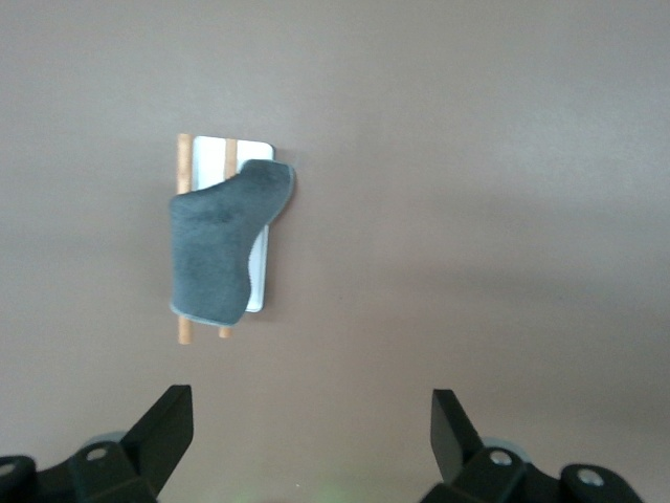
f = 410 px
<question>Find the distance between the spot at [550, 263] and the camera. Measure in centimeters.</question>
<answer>It's about 55.7 centimeters away.</answer>
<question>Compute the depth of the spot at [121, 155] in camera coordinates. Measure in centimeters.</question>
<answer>Depth: 55.4 centimeters.</answer>
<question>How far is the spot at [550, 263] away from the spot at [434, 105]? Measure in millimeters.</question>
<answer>It's about 267 millimeters.</answer>
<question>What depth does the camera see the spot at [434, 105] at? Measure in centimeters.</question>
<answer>I'd say 51.8 centimeters.</answer>
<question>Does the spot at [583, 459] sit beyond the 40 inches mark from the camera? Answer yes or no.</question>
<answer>no</answer>
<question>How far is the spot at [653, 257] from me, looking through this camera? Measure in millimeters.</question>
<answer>About 547 millimeters.</answer>
